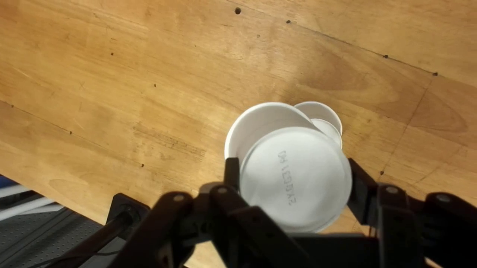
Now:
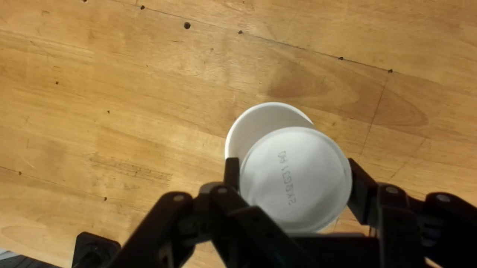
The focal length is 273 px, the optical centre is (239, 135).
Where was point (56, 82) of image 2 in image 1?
[112, 53]
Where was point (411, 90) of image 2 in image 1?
[454, 96]
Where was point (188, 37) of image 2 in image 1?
[237, 22]
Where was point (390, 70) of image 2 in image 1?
[435, 73]
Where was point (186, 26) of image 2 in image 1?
[237, 11]
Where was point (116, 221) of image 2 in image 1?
[150, 187]
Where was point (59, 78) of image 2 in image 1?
[114, 50]
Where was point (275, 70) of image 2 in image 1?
[317, 61]
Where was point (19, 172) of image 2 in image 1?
[70, 132]
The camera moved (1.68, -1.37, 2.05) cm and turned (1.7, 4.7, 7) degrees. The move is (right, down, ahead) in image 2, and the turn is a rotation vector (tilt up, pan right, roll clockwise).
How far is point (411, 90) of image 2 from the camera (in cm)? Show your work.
In image 1: (454, 96)
Lens distortion: small
Without the rotation = (454, 96) rotated by (-1.7, -4.7, -7) degrees = (414, 83)
Parallax in y = 83 - 90 = -7 px, too small to triangulate
Depth ≈ 37.4 cm
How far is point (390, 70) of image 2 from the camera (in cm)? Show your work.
In image 1: (435, 73)
Lens distortion: small
Without the rotation = (435, 73) rotated by (-1.7, -4.7, -7) degrees = (394, 64)
Parallax in y = 64 - 70 = -6 px, too small to triangulate
Depth ≈ 37.2 cm
